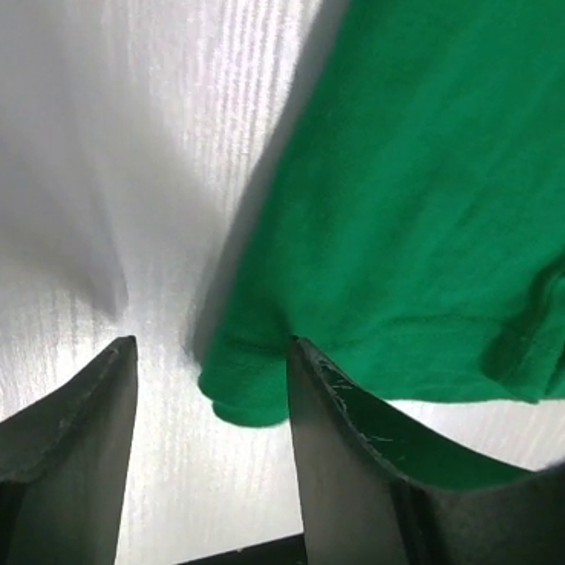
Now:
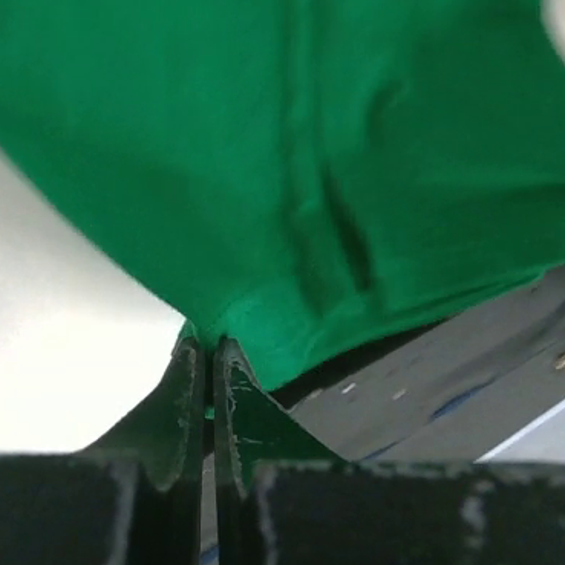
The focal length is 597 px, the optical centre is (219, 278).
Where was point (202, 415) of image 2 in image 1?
on the gripper
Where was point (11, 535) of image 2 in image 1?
on the gripper
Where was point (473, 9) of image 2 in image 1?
out of view
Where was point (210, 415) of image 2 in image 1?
on the gripper
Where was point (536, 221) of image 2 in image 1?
out of view
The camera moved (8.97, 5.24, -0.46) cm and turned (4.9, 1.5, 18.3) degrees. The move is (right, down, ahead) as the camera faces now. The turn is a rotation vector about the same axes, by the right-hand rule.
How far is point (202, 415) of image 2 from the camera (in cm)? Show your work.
In image 1: it moves with the camera, so can't triangulate
Depth by eye ≈ 9.4 cm
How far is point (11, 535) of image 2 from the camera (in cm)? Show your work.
In image 1: it moves with the camera, so can't triangulate
Depth by eye ≈ 3.1 cm
